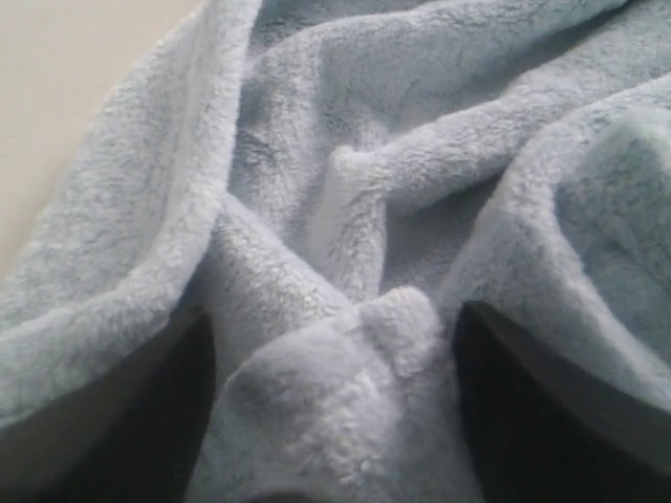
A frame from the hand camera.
[request] Distance from camera to the point at (308,46) minus distance to the point at (529,268): what is it?
A. 2.4 in
B. 1.6 in
[reply] B
[request] How much distance separates the camera from the point at (64,333)?
A. 6.6 in
B. 2.5 in
C. 4.1 in
D. 10.7 in
[reply] C
[request] At what distance from the camera does the point at (522,290) appear?
A. 2.6 in
B. 4.4 in
[reply] B
[request] Do you think the point at (449,286) or the point at (291,416) is closer to the camera?
A. the point at (449,286)
B. the point at (291,416)
[reply] B
